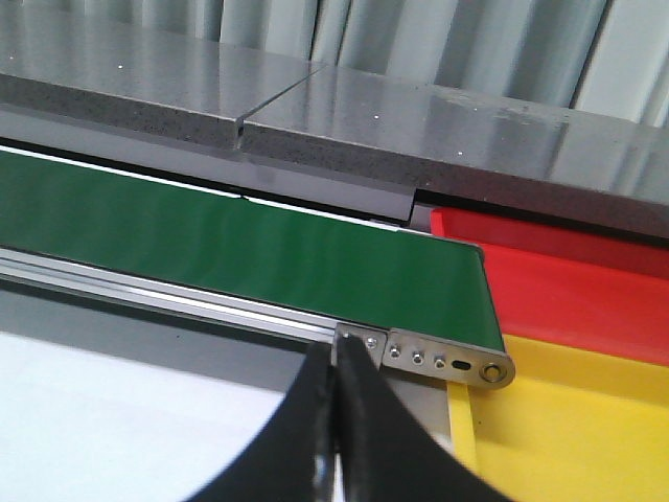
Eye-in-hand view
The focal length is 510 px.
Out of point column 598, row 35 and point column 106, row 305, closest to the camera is point column 106, row 305.
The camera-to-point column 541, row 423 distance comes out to 37 cm.
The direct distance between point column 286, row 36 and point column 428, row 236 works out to 90 cm.
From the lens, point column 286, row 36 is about 120 cm away.
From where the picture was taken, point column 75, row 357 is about 36 cm away.
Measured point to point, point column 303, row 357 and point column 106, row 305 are 16 cm apart.
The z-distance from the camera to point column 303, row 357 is 40 cm.
